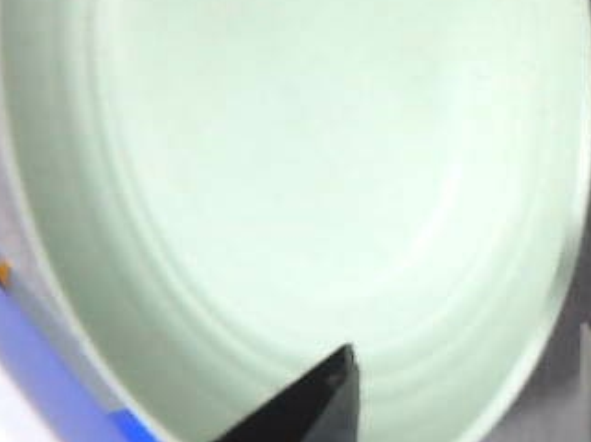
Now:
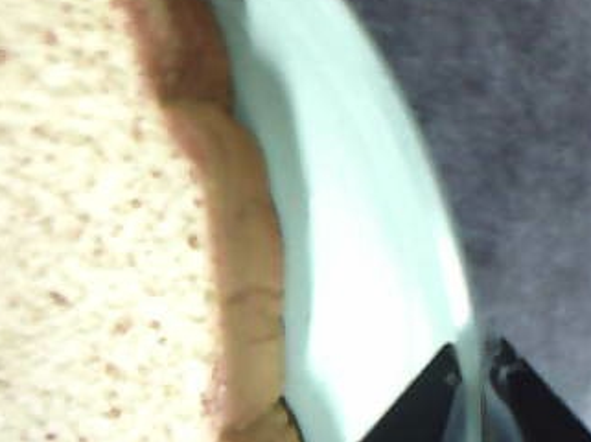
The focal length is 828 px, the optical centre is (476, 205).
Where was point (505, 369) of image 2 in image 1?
on the gripper
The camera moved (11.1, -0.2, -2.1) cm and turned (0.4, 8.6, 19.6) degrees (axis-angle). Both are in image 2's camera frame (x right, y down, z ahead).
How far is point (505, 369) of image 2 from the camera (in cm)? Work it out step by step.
Match in image 1: it moves with the camera, so can't triangulate
Depth by eye ≈ 11.9 cm
